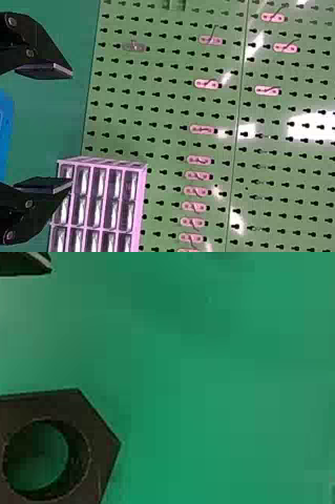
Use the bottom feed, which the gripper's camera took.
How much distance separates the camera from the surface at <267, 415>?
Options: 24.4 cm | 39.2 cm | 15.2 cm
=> 39.2 cm
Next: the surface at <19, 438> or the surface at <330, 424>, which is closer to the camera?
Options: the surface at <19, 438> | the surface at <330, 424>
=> the surface at <19, 438>
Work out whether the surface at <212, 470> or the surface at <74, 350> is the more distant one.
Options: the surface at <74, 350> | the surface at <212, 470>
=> the surface at <212, 470>
